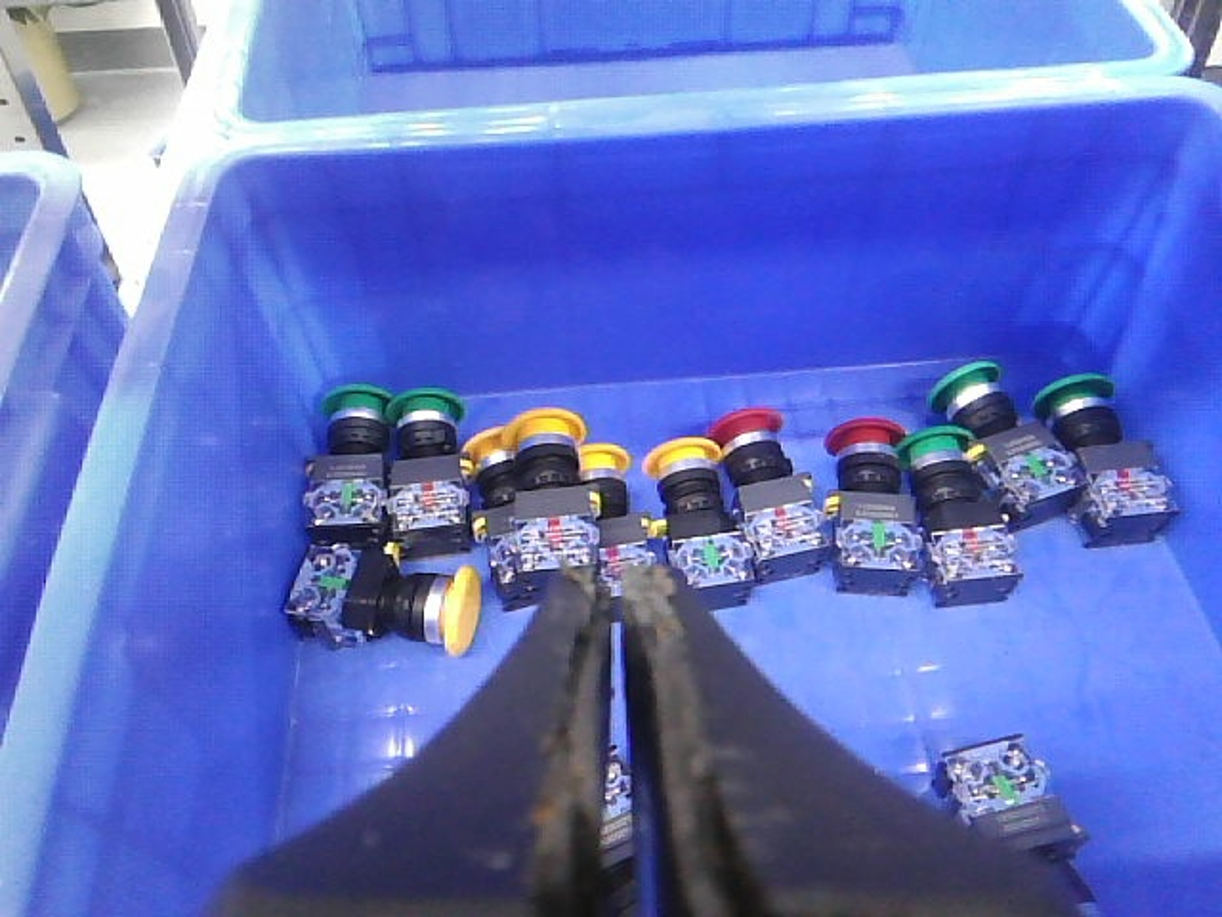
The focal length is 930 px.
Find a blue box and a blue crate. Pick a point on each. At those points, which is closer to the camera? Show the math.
Blue box: at (325, 67), depth ≈ 56.9 cm
Blue crate: at (62, 314), depth ≈ 35.1 cm
Comparison: 35.1 < 56.9
Closer: blue crate
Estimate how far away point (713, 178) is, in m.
0.399
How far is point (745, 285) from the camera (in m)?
0.451
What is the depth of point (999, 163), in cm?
40.7
